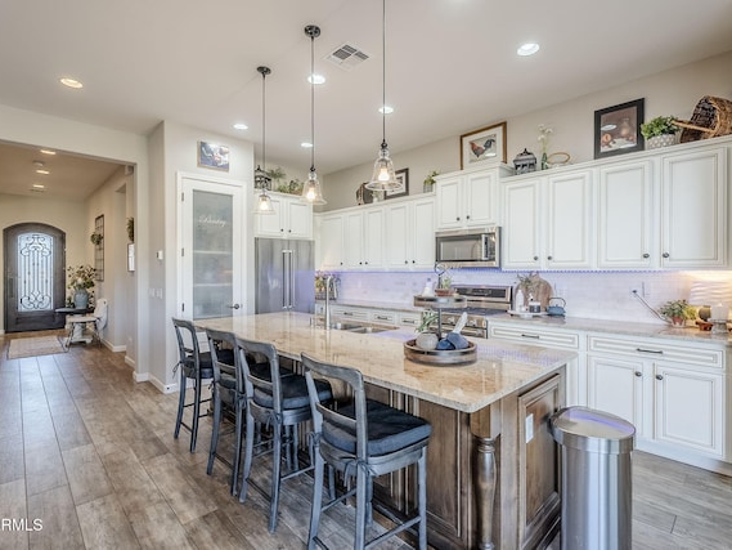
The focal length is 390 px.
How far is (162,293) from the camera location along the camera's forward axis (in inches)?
179

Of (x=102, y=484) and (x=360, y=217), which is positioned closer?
(x=102, y=484)

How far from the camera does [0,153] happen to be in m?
5.53

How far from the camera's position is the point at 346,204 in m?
6.57

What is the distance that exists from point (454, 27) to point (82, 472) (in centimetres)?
405

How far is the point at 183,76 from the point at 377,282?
3.65 meters

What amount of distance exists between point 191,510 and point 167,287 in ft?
9.17

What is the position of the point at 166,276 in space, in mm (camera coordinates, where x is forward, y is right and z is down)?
(4470, -2281, 14)

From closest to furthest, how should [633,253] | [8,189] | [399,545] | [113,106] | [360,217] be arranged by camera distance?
[399,545] < [633,253] < [113,106] < [360,217] < [8,189]

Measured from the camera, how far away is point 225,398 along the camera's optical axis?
8.81 ft

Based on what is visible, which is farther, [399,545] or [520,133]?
[520,133]

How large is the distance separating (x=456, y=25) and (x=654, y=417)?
315 centimetres

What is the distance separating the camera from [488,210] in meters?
4.23

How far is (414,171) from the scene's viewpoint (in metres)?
5.47

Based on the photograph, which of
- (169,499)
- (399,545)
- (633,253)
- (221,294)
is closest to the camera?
(399,545)

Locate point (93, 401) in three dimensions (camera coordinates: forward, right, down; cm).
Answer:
(420, -294, 136)

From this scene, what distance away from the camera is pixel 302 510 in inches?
91.2

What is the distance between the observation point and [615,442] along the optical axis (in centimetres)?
179

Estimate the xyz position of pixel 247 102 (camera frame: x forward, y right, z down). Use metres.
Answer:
(3.95, -1.19, -1.74)

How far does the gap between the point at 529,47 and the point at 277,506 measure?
352cm

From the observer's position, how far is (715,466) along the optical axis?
108 inches

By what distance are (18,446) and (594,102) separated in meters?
5.87
